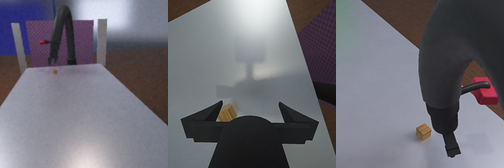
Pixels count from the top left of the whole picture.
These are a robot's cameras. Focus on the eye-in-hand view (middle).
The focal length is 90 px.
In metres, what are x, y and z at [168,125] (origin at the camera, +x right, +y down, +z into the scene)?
(-0.208, 0.104, 0.218)

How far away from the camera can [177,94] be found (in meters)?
0.206

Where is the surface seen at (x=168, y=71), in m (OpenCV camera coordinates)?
(-0.192, -0.029, 0.200)

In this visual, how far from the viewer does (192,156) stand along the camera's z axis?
0.224 metres

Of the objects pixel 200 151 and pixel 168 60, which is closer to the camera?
pixel 168 60

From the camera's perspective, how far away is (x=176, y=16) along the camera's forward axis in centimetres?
85.3

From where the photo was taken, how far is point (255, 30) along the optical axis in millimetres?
175

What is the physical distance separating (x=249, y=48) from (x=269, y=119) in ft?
0.530

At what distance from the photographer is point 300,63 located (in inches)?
6.96

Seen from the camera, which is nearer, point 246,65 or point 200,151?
point 246,65

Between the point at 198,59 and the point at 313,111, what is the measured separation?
27.4 centimetres

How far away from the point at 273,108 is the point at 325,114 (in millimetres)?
997

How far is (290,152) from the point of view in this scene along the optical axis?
0.667 feet

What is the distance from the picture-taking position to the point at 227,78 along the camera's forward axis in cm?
19.2

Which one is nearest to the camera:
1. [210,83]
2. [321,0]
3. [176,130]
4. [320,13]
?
[210,83]

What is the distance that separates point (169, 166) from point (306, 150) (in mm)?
356

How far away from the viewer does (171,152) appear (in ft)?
0.747
